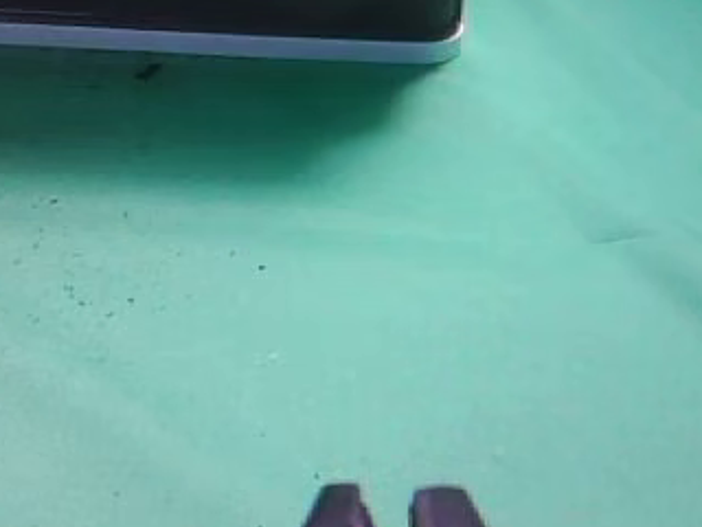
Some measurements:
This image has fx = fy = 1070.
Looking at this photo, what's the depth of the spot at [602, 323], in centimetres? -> 32.5 centimetres
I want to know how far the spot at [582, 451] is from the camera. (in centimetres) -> 28.4 centimetres
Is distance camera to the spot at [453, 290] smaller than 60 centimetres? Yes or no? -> yes
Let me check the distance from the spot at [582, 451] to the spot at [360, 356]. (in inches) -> 2.7 inches
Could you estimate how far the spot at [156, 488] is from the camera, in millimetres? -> 278 millimetres
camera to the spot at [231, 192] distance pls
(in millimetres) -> 386 millimetres
